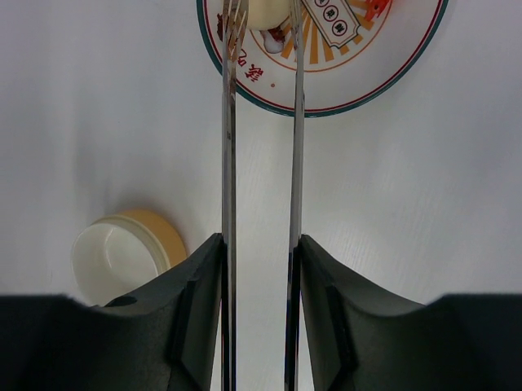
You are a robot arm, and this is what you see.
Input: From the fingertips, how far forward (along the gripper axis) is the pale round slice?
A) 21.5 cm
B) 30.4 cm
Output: A)
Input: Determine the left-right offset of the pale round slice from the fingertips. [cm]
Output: Right 0.5 cm
